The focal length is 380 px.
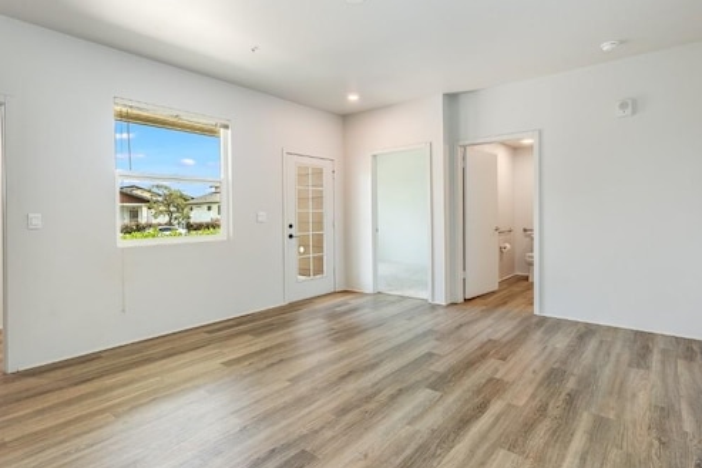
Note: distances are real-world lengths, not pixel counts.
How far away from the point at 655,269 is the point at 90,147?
5.50m

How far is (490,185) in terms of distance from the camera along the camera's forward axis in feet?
18.5

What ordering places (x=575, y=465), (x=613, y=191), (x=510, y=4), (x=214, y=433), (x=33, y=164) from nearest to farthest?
(x=575, y=465)
(x=214, y=433)
(x=510, y=4)
(x=33, y=164)
(x=613, y=191)

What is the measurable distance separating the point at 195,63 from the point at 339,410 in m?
3.53

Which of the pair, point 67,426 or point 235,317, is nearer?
point 67,426

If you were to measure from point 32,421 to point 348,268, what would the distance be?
4.21m

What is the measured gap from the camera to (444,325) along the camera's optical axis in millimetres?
4209

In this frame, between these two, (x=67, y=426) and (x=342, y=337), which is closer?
(x=67, y=426)

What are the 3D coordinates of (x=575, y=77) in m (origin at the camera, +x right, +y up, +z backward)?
(2.48, 1.73, -4.04)

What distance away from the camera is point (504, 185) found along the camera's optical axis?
6.96 m

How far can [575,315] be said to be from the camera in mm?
4263

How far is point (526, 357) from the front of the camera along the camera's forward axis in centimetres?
325

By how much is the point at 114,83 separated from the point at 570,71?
469 cm

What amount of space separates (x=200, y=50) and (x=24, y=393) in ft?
10.0

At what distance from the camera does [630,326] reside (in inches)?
154

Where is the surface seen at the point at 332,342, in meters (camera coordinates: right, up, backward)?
(-0.17, -1.02, -3.74)

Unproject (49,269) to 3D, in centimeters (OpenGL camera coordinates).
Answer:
(-251, -29, -332)

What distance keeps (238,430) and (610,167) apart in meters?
4.16

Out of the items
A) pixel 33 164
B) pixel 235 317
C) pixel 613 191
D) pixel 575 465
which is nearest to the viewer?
pixel 575 465

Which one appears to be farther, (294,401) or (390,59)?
(390,59)

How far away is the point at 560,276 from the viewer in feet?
14.2

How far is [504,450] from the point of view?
2.04 m

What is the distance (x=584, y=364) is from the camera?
3082mm
